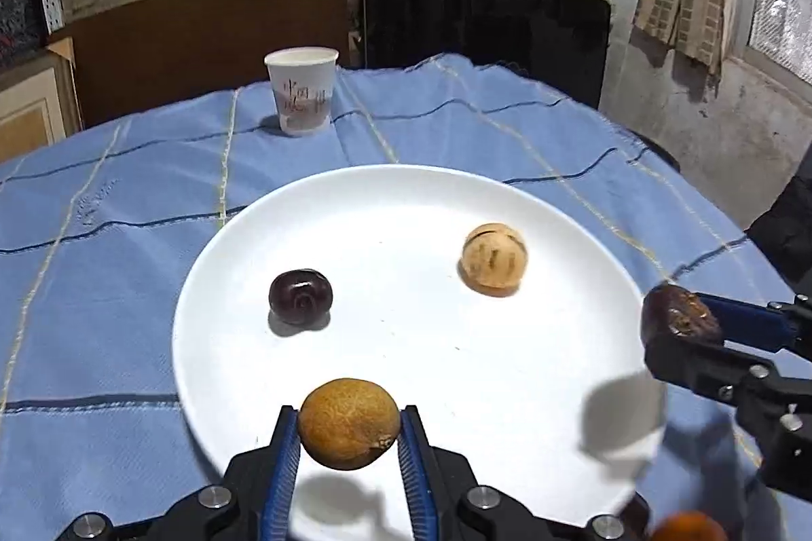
Question: Using the usual image convention with the origin at the top-left corner, which has a greater row index: the small brownish-yellow round fruit located at (347,424) or the pale tan round fruit located at (493,259)?
Answer: the small brownish-yellow round fruit

Question: Split the photo with one vertical cut so the small dark purple round fruit located at (300,297) and the pale tan round fruit located at (493,259) land in different parts: is the small dark purple round fruit located at (300,297) in the right or left part?
Answer: left

Question: If the wrist camera were aimed at the pale tan round fruit located at (493,259), which way should it pan to aim at the small brownish-yellow round fruit located at (347,424), right or left?
Answer: left

